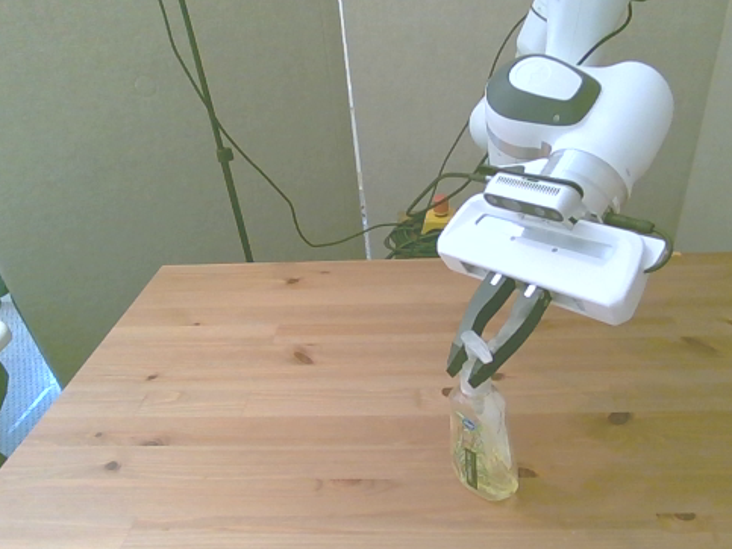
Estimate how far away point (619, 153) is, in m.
0.53
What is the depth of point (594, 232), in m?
0.51
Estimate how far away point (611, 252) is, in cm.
49.4
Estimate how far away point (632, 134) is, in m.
0.54
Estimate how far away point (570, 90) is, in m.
0.54
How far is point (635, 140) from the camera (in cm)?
53.7
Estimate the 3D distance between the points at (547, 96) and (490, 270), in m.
0.17
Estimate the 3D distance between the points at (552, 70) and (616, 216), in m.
0.15
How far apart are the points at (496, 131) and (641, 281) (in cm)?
21.1
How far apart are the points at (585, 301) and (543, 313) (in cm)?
4.6
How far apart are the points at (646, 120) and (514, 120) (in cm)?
11.9
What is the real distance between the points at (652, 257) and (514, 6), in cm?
36.7
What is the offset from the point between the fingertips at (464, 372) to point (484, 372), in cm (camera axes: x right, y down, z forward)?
1.6, -0.1, -0.9
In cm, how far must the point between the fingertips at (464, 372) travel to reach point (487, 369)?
2.1
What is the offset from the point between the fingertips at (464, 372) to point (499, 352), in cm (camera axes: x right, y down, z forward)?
2.9, -1.8, -0.8
